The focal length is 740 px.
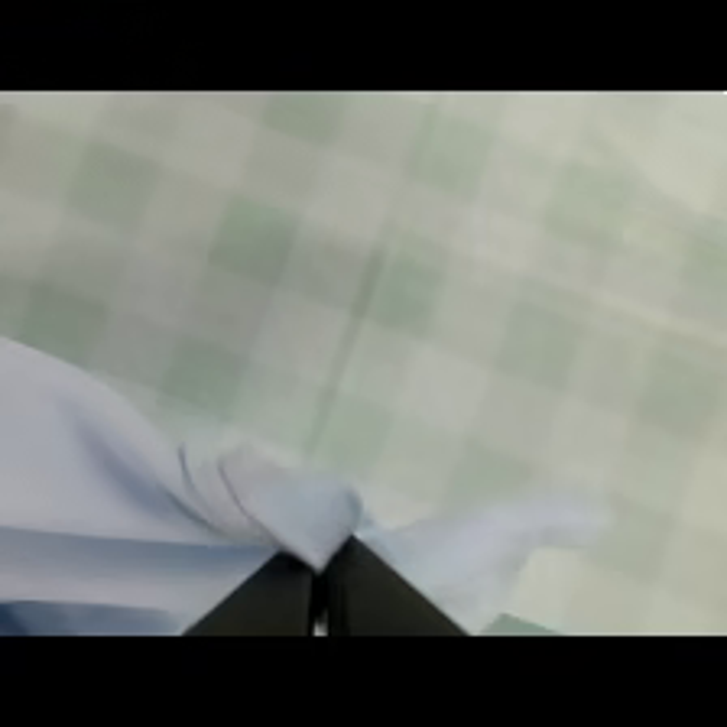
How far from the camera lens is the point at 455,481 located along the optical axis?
15.17 inches

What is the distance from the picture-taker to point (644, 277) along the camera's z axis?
389mm

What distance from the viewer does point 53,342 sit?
0.38m

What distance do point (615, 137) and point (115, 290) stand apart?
272 mm

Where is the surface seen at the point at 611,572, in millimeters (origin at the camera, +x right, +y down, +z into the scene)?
(154, 88, 387)

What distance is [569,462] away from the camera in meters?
0.39

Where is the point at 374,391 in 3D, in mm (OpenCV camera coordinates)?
(31, -7, 384)

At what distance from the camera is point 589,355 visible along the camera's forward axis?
15.24 inches

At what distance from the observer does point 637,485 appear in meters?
0.39

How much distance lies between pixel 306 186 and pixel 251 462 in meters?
0.14

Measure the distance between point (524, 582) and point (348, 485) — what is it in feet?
0.34

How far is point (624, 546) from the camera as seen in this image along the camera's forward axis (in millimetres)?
387

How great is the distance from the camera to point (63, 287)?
1.239 ft

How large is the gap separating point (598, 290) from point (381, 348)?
0.387 ft

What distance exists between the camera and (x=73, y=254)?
1.239 feet

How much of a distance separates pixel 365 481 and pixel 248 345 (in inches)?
3.64

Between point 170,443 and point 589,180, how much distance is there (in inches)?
10.13

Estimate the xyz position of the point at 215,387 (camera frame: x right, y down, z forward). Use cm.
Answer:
(-5.1, -0.8, 38.1)
